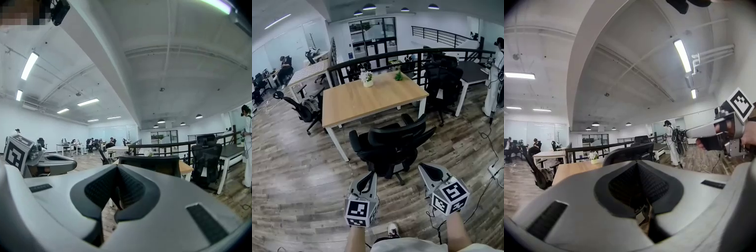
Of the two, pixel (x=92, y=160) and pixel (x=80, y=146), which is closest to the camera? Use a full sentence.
Checking pixel (x=92, y=160) against pixel (x=80, y=146), the one with less depth is pixel (x=92, y=160).

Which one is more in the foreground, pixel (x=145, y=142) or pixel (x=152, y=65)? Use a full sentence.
Comparing pixel (x=145, y=142) with pixel (x=152, y=65), the nearer to the camera is pixel (x=152, y=65).

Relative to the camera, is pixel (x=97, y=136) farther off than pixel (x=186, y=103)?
Yes.

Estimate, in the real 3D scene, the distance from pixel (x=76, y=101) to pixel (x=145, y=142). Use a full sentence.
Measured point to point, pixel (x=76, y=101) and pixel (x=145, y=142) are 5.58 m apart.

